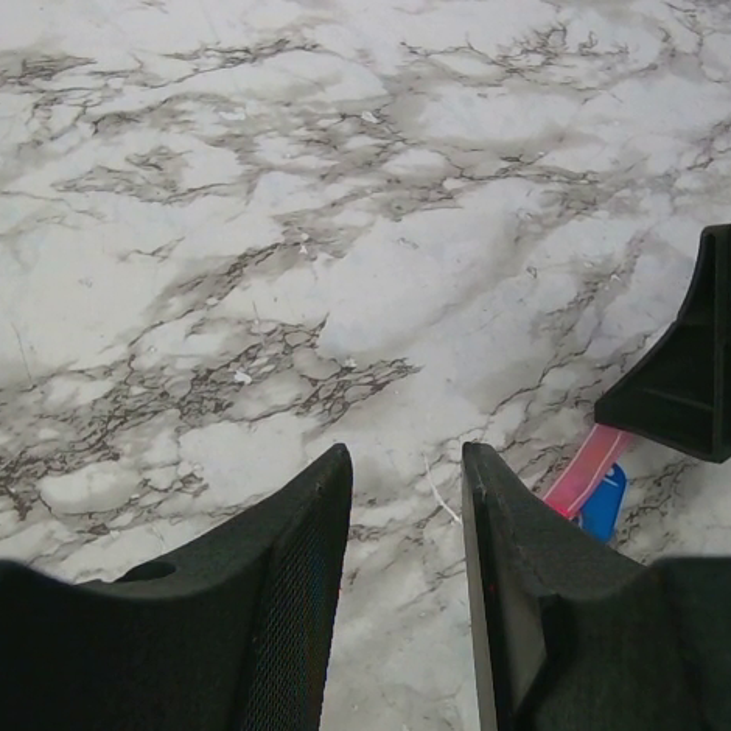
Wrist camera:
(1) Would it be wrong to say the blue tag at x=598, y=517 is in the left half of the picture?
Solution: yes
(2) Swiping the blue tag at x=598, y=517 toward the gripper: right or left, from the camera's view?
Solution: left
